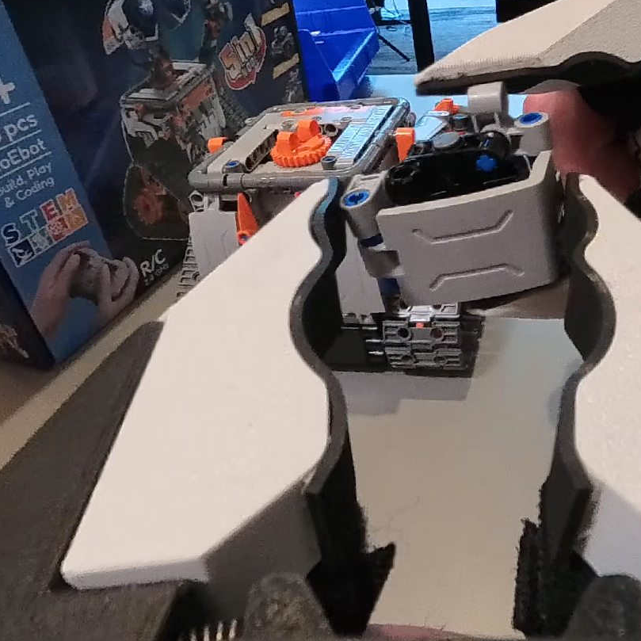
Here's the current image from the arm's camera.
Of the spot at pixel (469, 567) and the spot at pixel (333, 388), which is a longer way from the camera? the spot at pixel (469, 567)
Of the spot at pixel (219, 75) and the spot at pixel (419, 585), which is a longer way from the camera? the spot at pixel (219, 75)
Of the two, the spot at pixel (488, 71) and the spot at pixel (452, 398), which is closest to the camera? the spot at pixel (488, 71)
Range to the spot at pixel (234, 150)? ~32.0 centimeters
